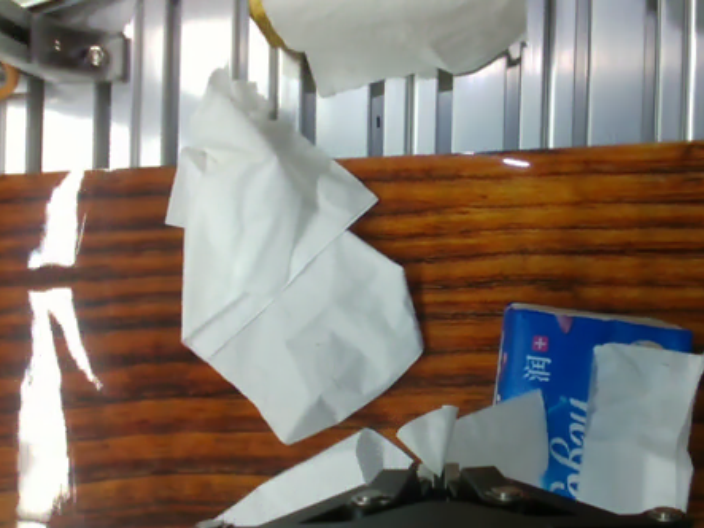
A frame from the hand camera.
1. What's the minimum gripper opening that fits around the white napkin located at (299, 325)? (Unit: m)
0.173
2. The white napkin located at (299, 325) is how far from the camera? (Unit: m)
0.403
